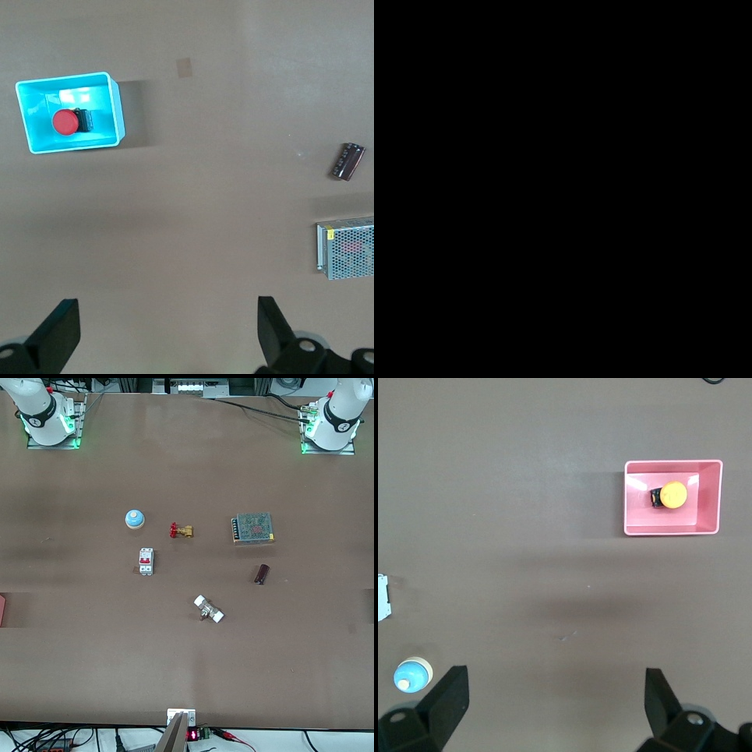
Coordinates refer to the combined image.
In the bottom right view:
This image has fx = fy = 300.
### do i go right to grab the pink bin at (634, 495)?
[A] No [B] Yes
B

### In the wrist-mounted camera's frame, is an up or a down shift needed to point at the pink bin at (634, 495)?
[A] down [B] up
B

